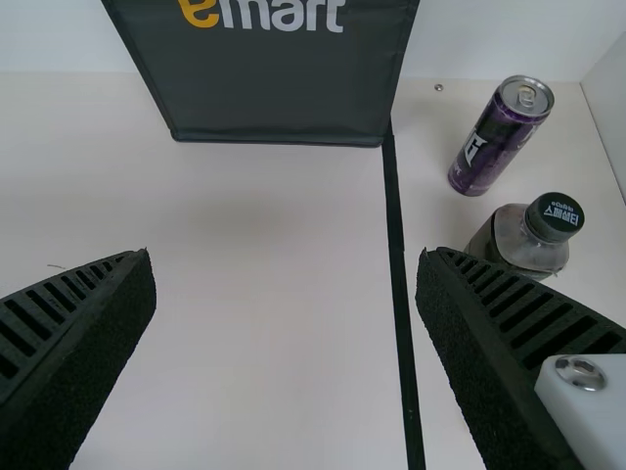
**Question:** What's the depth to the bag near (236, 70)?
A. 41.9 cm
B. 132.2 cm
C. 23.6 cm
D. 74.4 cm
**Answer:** A

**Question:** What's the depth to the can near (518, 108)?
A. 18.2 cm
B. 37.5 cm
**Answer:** B

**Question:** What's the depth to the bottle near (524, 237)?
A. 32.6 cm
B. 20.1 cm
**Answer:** A

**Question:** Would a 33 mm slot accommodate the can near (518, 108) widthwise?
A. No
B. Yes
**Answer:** A

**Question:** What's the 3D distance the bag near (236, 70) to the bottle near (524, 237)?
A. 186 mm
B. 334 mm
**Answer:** B

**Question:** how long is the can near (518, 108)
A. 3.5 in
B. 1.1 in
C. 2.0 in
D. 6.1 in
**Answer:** D

